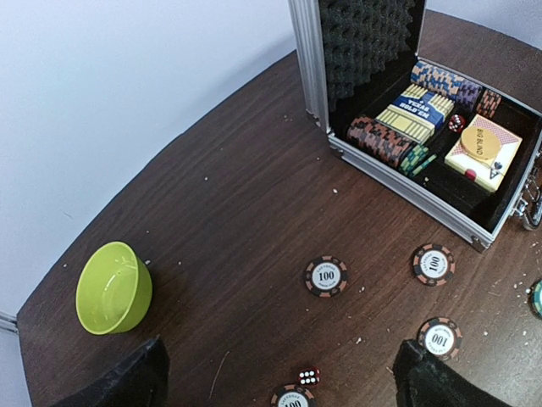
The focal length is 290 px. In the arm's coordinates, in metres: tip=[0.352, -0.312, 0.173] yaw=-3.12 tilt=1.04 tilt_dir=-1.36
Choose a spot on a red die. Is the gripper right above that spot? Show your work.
Red die: at (309, 376)
Where the gripper would land: (335, 371)
Gap right in the image ≈ -0.020 m
Gap up in the image ≈ -0.004 m
Image right, in the arm's axes = (cos(yaw), sin(yaw)) = (cos(-3.12), sin(-3.12)) = (-1.000, -0.022)
Image up, in the arm's axes = (-sin(yaw), cos(yaw)) = (0.022, -1.000)
Move = gap right × image right + gap up × image up = -0.020 × (-1.000, -0.022) + (-0.004) × (0.022, -1.000) = (0.020, 0.004) m
Target = tip + move = (0.352, -0.312) + (0.020, 0.004) = (0.372, -0.308) m
Length of the move = √(0.020² + 0.004²) = 0.02040 m
Lined up (within 0.02 m)? 0.02040 ≥ 0.02, so no
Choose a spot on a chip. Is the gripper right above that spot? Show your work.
Chip: at (326, 273)
Where the gripper would land: (335, 371)
Gap right in the image ≈ -0.002 m
Gap up in the image ≈ 0.091 m
Image right, in the arm's axes = (cos(yaw), sin(yaw)) = (cos(-3.12), sin(-3.12)) = (-1.000, -0.022)
Image up, in the arm's axes = (-sin(yaw), cos(yaw)) = (0.022, -1.000)
Move = gap right × image right + gap up × image up = -0.002 × (-1.000, -0.022) + 0.091 × (0.022, -1.000) = (0.004, -0.091) m
Target = tip + move = (0.352, -0.312) + (0.004, -0.091) = (0.356, -0.403) m
Length of the move = √(0.004² + (-0.091)²) = 0.091 m
Lined up (within 0.02 m)? 0.091 ≥ 0.02, so no
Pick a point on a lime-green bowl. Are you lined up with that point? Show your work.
Lime-green bowl: at (113, 296)
Where the gripper would land: (335, 371)
Gap right in the image ≈ -0.270 m
Gap up in the image ≈ 0.077 m
Image right, in the arm's axes = (cos(yaw), sin(yaw)) = (cos(-3.12), sin(-3.12)) = (-1.000, -0.022)
Image up, in the arm's axes = (-sin(yaw), cos(yaw)) = (0.022, -1.000)
Move = gap right × image right + gap up × image up = -0.270 × (-1.000, -0.022) + 0.077 × (0.022, -1.000) = (0.272, -0.071) m
Target = tip + move = (0.352, -0.312) + (0.272, -0.071) = (0.624, -0.383) m
Length of the move = √(0.272² + (-0.071)²) = 0.281 m
Lined up (within 0.02 m)? 0.281 ≥ 0.02, so no
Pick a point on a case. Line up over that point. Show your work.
Case: at (358, 57)
Where the gripper would land: (335, 371)
Gap right in the image ≈ 0.072 m
Gap up in the image ≈ 0.290 m
Image right, in the arm's axes = (cos(yaw), sin(yaw)) = (cos(-3.12), sin(-3.12)) = (-1.000, -0.022)
Image up, in the arm's axes = (-sin(yaw), cos(yaw)) = (0.022, -1.000)
Move = gap right × image right + gap up × image up = 0.072 × (-1.000, -0.022) + 0.290 × (0.022, -1.000) = (-0.066, -0.292) m
Target = tip + move = (0.352, -0.312) + (-0.066, -0.292) = (0.286, -0.604) m
Length of the move = √((-0.066)² + (-0.292)²) = 0.299 m
Lined up before the move (within 0.02 m)? 0.299 ≥ 0.02, so no
